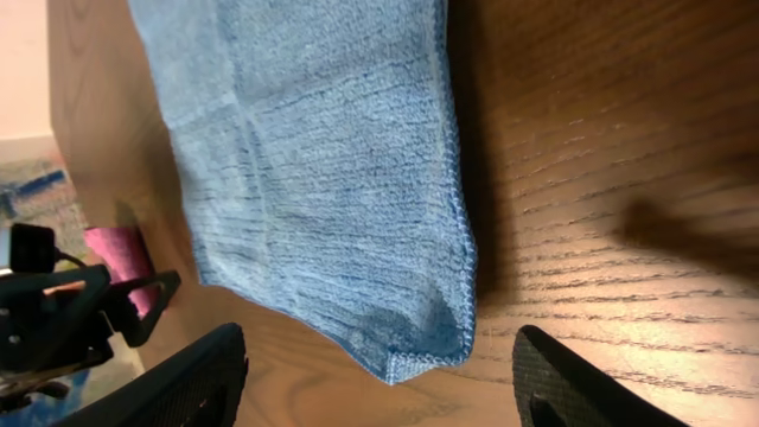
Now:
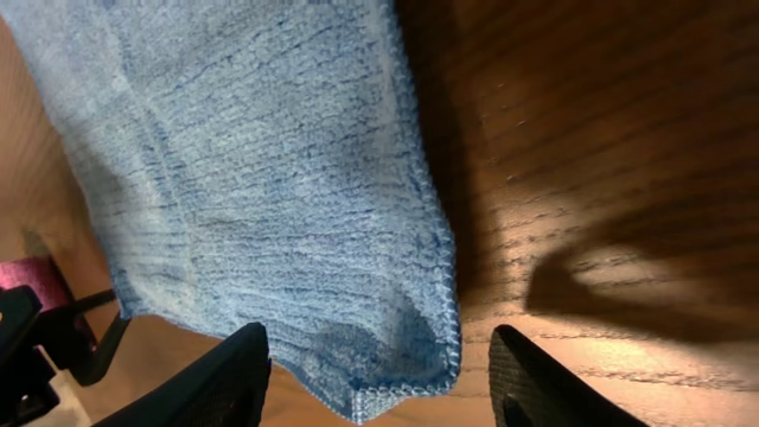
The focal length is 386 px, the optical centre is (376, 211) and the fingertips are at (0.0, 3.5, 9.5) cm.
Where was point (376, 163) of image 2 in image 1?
[426, 186]
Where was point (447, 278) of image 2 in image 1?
[469, 279]
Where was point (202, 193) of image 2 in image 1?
[283, 192]
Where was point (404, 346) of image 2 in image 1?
[432, 330]
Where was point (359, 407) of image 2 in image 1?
[393, 370]
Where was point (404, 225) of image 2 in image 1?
[442, 237]
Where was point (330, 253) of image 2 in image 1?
[382, 251]
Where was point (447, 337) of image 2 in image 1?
[465, 324]
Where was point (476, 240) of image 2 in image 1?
[496, 253]
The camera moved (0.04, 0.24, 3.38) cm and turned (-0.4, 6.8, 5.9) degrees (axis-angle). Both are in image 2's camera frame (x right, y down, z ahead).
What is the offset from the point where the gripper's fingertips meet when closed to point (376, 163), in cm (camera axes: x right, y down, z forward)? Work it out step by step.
Match in image 1: (426, 186)
Lens distortion: small
Corrected for the turn = (426, 186) rotated by (0.4, -6.8, -5.9) degrees = (377, 181)
Shift in y = 181 − 163 = 18 px
Pixels from centre = 181 − 211 = -30 px
Depth = (focal length × move down − pixels from centre × move ahead) ÷ shift = (386 × 0.24 − (-30) × 3.38) ÷ 18 = (92.64 − (-101.4)) ÷ 18 = 194.04 ÷ 18 = 10.8 cm
Right of the camera = (x − centre x) × depth ÷ focal length = (376 − 376) × 10.8 ÷ 386 = 0.0 cm
Down from the camera = (y − centre y) × depth ÷ focal length = (163 − 211) × 10.8 ÷ 386 = -1.3 cm
Offset = (right, down, depth) − fingertips = (0.0, -1.3, 10.8) − (0.0, 3.5, 9.5) = (0.0, -4.8, 1.3) cm
Is that point where the fingertips would close? no
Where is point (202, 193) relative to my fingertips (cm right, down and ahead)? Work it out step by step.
Match in image 1: (283, 192)
Lens distortion: small
Corrected for the turn = (283, 192) rotated by (0.4, -6.8, -5.9) degrees = (231, 201)
Shift in x = 231 − 202 = 29 px
Pixels from centre = 231 − 376 = -145 px
Depth = (focal length × move right − pixels from centre × move ahead) ÷ shift = (386 × 0.04 − (-145) × 3.38) ÷ 29 = (15.44 − (-490.1)) ÷ 29 = 505.54 ÷ 29 = 17.4 cm
Right of the camera = (x − centre x) × depth ÷ focal length = (202 − 376) × 17.4 ÷ 386 = -7.8 cm
Down from the camera = (y − centre y) × depth ÷ focal length = (193 − 211) × 17.4 ÷ 386 = -0.8 cm
Offset = (right, down, depth) − fingertips = (-7.8, -0.8, 17.4) − (0.0, 3.5, 9.5) = (-7.8, -4.3, 7.9) cm
Is that point where the fingertips would close? no
